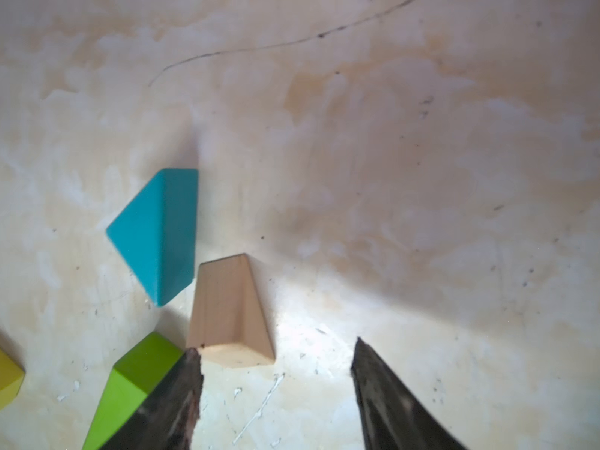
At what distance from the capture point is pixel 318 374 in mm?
134

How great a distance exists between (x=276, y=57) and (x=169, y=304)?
0.133 metres

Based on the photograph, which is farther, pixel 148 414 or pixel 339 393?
pixel 339 393

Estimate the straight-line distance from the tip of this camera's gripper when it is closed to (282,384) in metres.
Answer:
0.053

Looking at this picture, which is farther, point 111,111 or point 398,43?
point 111,111

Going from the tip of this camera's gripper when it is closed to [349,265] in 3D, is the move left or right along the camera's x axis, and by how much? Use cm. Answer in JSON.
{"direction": "right", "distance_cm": 3.1}

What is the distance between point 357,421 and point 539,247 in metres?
0.111

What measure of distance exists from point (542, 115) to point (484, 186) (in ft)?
0.097

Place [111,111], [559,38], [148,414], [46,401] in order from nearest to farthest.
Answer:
1. [148,414]
2. [559,38]
3. [111,111]
4. [46,401]

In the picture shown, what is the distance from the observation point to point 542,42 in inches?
3.87

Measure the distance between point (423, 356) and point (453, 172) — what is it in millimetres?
79

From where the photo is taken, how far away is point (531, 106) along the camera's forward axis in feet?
0.335

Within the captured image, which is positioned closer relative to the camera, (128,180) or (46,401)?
(128,180)

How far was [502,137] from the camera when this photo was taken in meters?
0.105

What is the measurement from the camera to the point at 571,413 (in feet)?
0.396

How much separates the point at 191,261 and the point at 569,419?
18.0cm

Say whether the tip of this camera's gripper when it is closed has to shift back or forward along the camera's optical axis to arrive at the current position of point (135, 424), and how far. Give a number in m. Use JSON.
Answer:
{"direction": "back", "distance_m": 0.036}

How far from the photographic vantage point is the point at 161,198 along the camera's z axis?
98mm

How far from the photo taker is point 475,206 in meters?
0.111

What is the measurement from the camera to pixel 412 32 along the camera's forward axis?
0.102 metres

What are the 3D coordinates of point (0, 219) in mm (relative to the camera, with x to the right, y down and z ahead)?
(-198, -3, 148)

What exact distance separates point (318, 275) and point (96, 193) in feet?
0.432

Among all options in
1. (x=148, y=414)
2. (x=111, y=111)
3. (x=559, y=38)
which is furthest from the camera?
(x=111, y=111)

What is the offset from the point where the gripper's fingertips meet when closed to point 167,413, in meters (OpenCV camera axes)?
(-0.029, 0.002, -0.027)

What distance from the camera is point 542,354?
4.64 inches

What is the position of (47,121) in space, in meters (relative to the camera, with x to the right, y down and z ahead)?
(-0.146, -0.056, 0.130)

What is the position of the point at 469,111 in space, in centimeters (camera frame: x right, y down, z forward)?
(6.6, -4.2, 10.5)
